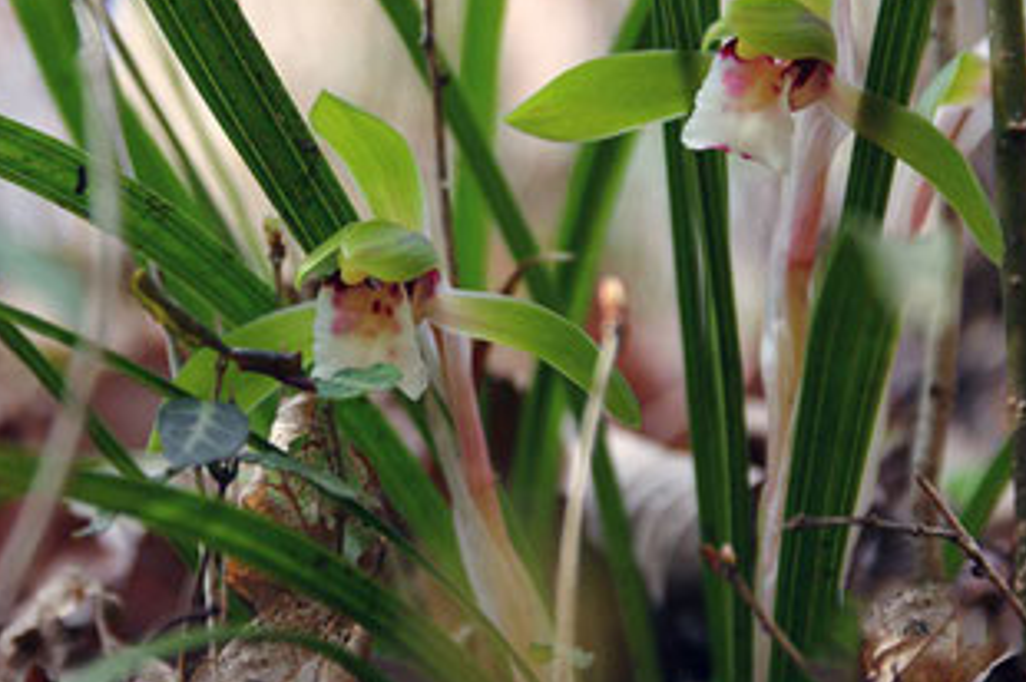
Tell me how far into the scene the orchid lip with red spot at (756, 104) sits, measured from the camera.
a. 49 millimeters
b. 97 millimeters
c. 25 millimeters
d. 192 millimeters
d

